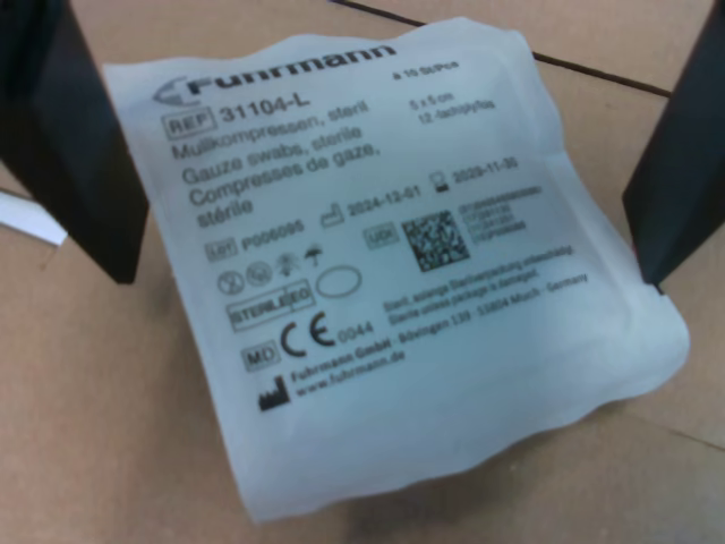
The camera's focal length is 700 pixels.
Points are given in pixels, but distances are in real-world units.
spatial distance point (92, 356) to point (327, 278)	5.0cm
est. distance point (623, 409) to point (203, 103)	8.7cm
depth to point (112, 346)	12.6cm
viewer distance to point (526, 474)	11.6cm
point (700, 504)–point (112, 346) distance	10.3cm
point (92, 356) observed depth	12.5cm
